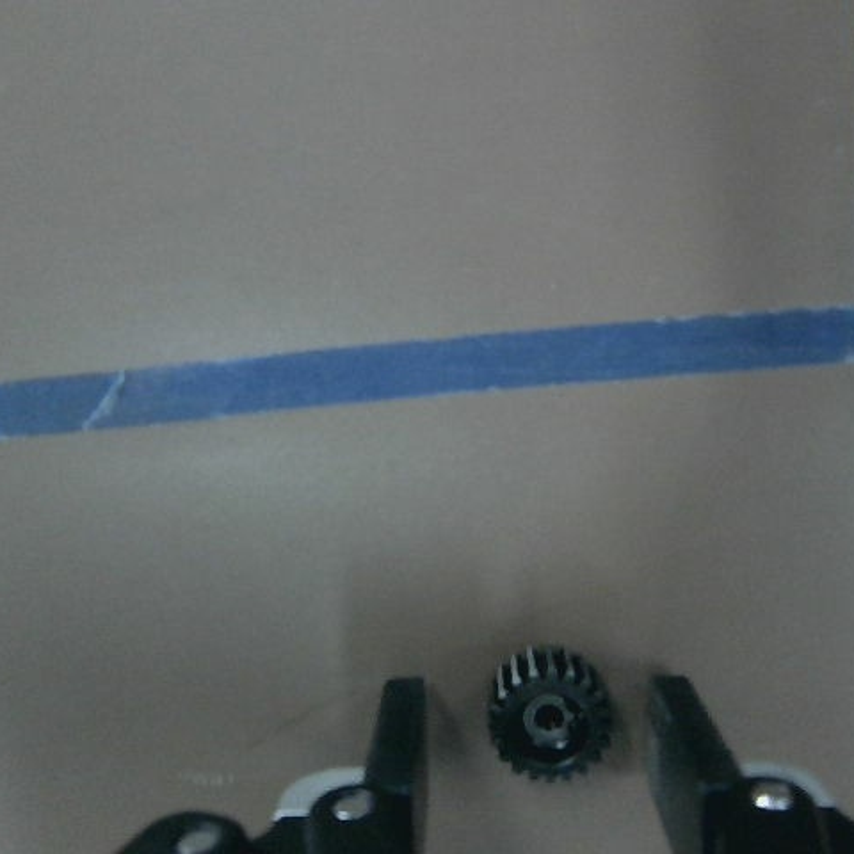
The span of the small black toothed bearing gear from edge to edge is 0.9 in.
